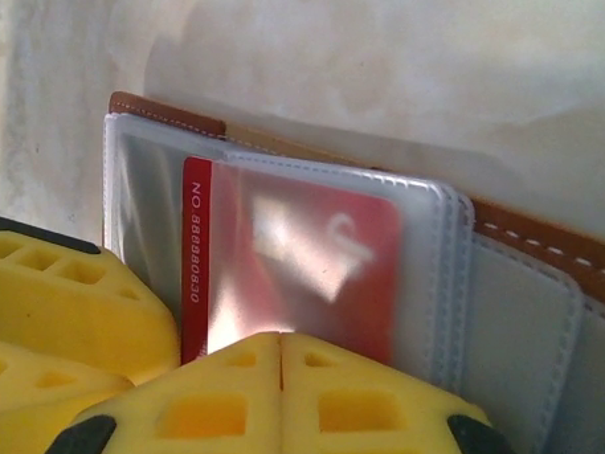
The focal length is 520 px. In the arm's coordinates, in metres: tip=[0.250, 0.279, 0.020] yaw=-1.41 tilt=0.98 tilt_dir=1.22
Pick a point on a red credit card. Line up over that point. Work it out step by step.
Red credit card: pixel (303, 252)
Going straight down, the gripper lands at: (327, 345)
Gap right in the picture ≈ 0.003 m
Gap up in the picture ≈ 0.020 m
Picture right, in the arm's axes = (cos(yaw), sin(yaw)) = (cos(-1.41), sin(-1.41)) = (0.160, -0.987)
Picture up, in the arm's axes = (-sin(yaw), cos(yaw)) = (0.987, 0.160)
Move = gap right × picture right + gap up × picture up = 0.003 × (0.160, -0.987) + 0.020 × (0.987, 0.160) = (0.020, 0.000) m
Goal = tip + move = (0.250, 0.279) + (0.020, 0.000) = (0.270, 0.279) m
Distance to move = √(0.020² + 0.000²) = 0.02000 m
Lined up to begin with (within 0.02 m)? 0.02000 ≥ 0.02, so no
